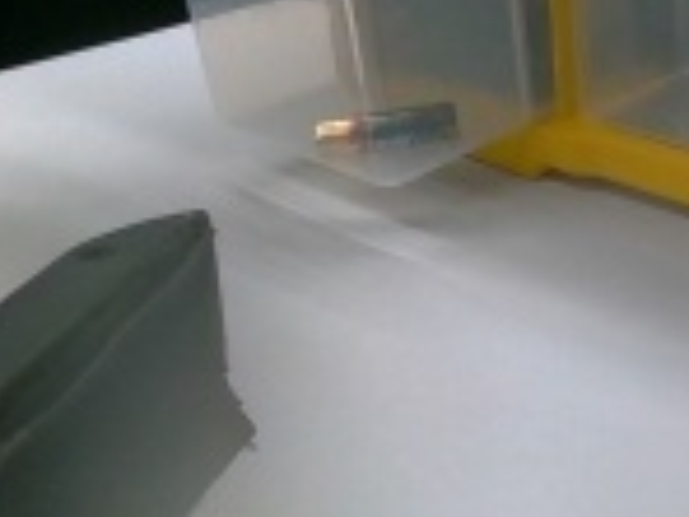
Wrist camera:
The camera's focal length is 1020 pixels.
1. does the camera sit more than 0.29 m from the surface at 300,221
Yes.
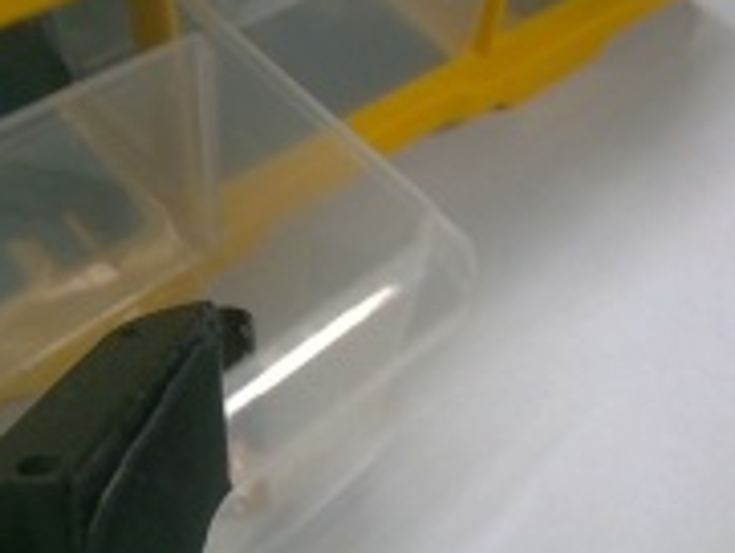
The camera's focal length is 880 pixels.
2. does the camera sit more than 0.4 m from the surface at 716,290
No.
